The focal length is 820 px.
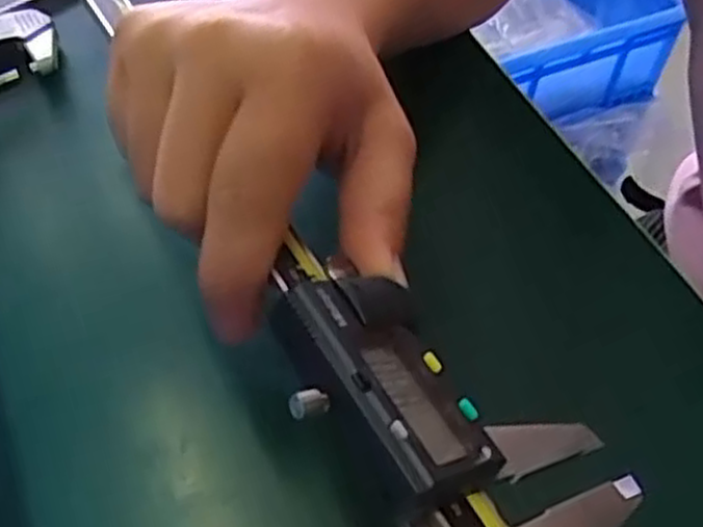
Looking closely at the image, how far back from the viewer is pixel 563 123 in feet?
2.50

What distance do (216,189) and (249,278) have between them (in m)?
0.02

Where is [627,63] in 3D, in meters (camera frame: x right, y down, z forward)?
(0.251, -0.182, 0.755)

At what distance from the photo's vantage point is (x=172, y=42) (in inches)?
8.23

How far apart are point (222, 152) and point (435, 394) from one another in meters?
0.08

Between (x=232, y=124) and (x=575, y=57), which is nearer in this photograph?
(x=232, y=124)

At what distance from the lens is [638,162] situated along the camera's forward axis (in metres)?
0.82

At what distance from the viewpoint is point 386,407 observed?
0.17 meters

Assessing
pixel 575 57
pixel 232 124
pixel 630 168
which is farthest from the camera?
pixel 630 168

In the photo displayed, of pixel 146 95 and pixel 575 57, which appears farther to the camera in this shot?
pixel 575 57

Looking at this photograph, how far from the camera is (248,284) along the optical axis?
20.2cm

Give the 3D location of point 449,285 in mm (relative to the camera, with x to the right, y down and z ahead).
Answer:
(40, 9, 338)

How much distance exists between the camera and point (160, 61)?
211mm

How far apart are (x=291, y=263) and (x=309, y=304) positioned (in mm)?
23

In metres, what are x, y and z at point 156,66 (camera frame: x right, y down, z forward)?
(-0.051, -0.052, 0.212)

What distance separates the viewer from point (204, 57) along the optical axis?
20.4 cm

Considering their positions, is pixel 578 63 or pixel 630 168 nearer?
pixel 578 63

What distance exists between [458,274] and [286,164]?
0.512ft

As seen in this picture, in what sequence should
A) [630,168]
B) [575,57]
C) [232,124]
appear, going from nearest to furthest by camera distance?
[232,124], [575,57], [630,168]

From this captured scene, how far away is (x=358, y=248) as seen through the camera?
0.22 metres

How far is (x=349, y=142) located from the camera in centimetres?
23.0

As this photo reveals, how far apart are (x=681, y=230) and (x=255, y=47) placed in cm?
24.9

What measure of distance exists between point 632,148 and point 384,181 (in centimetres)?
65.6
